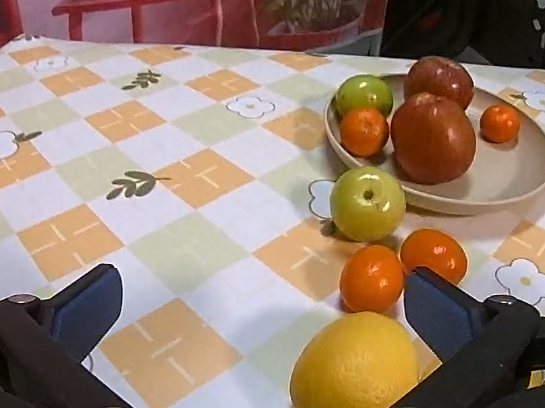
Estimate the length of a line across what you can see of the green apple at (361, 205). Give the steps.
Physical span: about 4.5 cm
Opposite edges: (331, 210), (404, 198)
Span in pixels = sqrt((404 - 331)^2 + (210 - 198)^2) = 74 px
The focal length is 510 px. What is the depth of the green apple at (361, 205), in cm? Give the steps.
Depth = focal length * physical span / span in pixels = 510 * 4.5 / 74 = 31.0 cm
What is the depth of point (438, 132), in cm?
33.7
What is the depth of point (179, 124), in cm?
43.1
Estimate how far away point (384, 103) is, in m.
0.40
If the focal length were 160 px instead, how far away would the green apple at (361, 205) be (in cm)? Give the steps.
Depth = focal length * physical span / span in pixels = 160 * 4.5 / 74 = 9.7 cm
